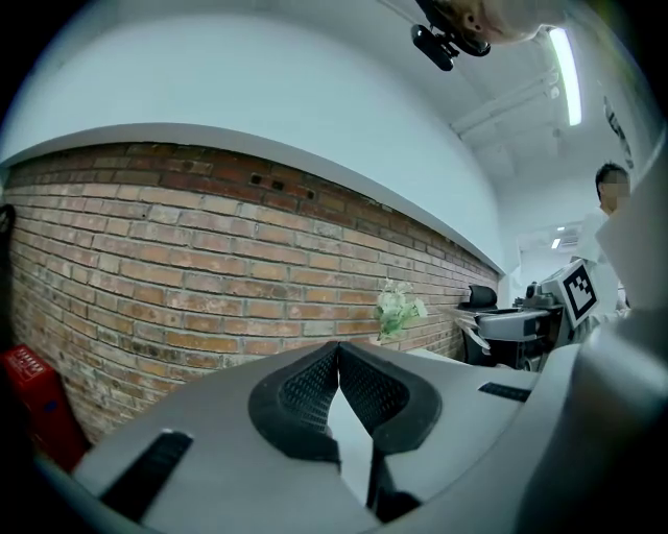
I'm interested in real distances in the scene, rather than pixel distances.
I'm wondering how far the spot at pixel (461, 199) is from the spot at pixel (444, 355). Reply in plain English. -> Around 107.2 centimetres, point to point.
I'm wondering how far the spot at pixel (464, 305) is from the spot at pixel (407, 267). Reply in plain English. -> Around 72.8 centimetres, point to point.
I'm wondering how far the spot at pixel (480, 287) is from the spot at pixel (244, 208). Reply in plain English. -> Around 157.1 centimetres, point to point.
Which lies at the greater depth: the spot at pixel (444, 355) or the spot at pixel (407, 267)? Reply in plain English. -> The spot at pixel (444, 355) is the more distant one.
